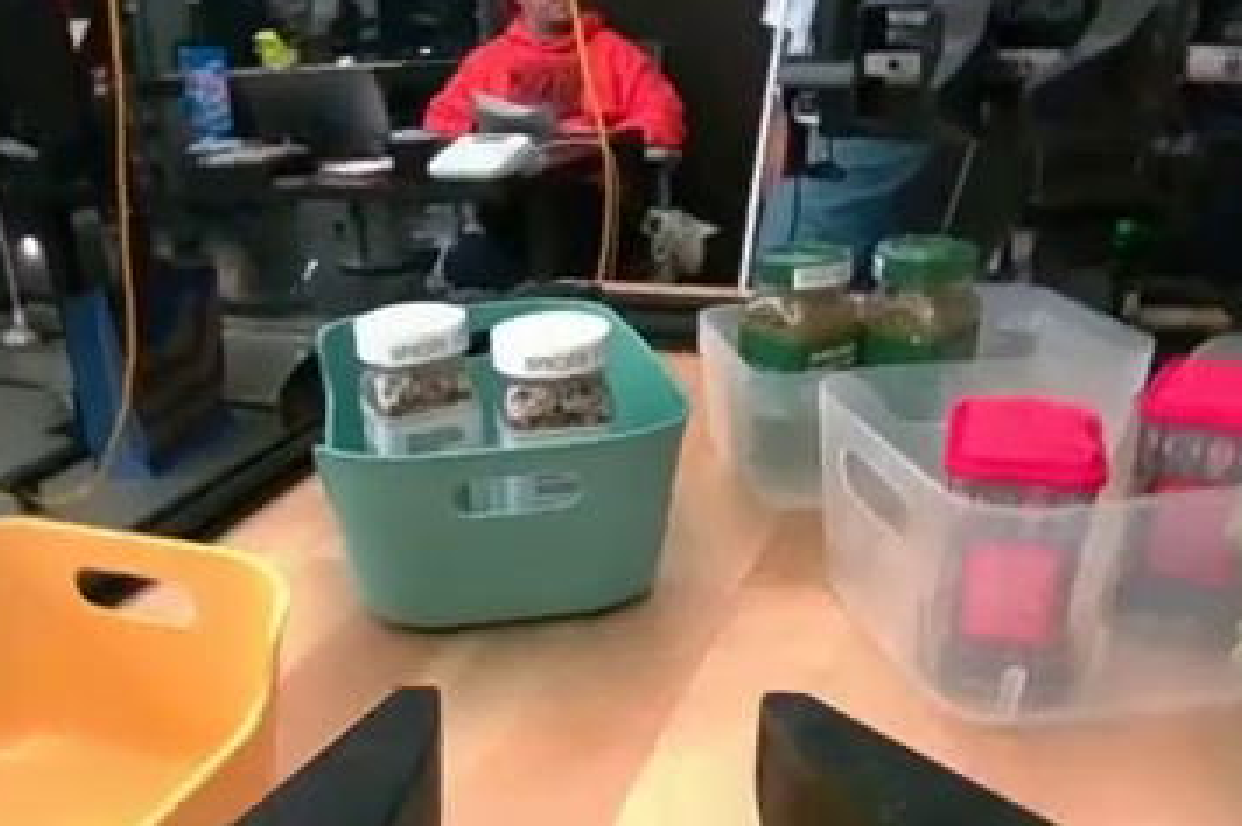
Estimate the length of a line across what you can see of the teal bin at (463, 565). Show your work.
Real size ≈ 13.1 cm
Edge pixels: (322, 482), (680, 442)
Size in the image = √((680 - 322)² + (482 - 442)²) = 360 px
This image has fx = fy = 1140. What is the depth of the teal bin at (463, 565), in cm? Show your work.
Depth = focal length × real size / size in the image = 1140 × 13.1 / 360 = 41.5 cm
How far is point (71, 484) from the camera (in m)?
2.851
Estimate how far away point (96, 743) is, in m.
0.377
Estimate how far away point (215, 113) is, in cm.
264.1
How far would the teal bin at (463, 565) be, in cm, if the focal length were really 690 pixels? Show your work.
Depth = focal length × real size / size in the image = 690 × 13.1 / 360 = 25.1 cm
